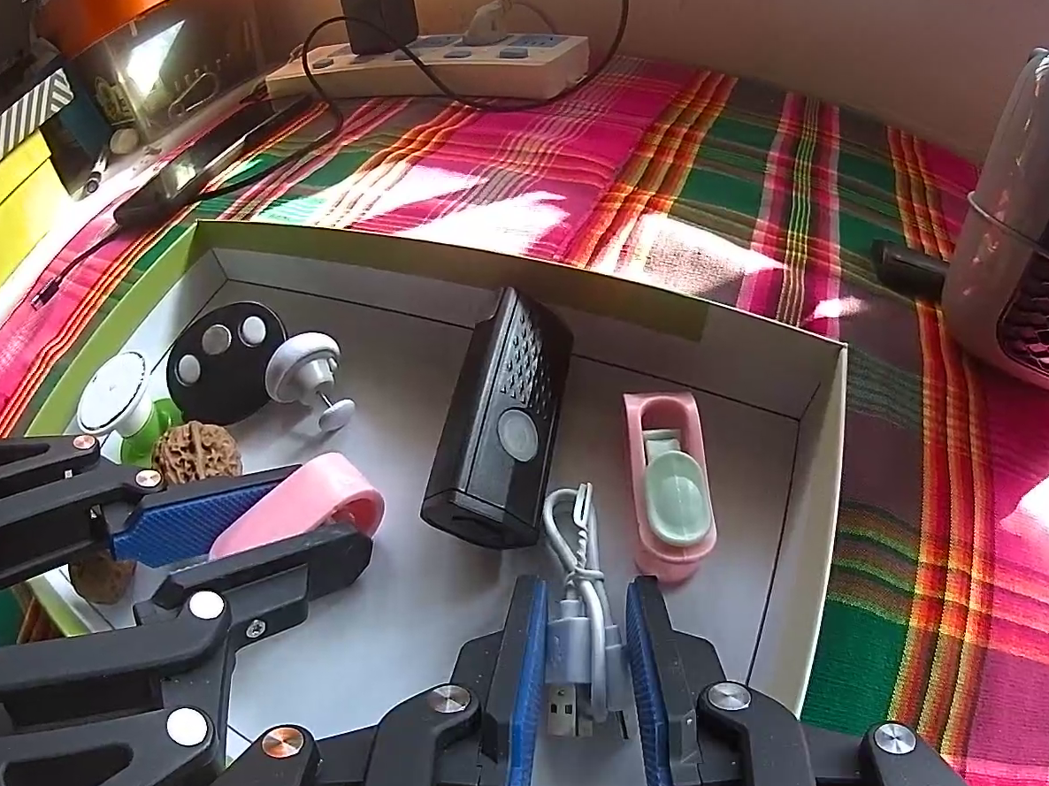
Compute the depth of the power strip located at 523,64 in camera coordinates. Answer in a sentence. Looking through the camera, the power strip located at 523,64 is about 26.2 cm away.
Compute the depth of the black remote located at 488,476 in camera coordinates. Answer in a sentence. Looking through the camera, the black remote located at 488,476 is about 11.8 cm away.
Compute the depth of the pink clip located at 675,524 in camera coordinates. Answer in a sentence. Looking through the camera, the pink clip located at 675,524 is about 11.5 cm away.
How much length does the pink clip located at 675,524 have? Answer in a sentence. Judging from the image, the pink clip located at 675,524 is about 4.7 cm long.
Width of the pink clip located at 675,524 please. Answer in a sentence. The pink clip located at 675,524 is roughly 1.7 cm across.
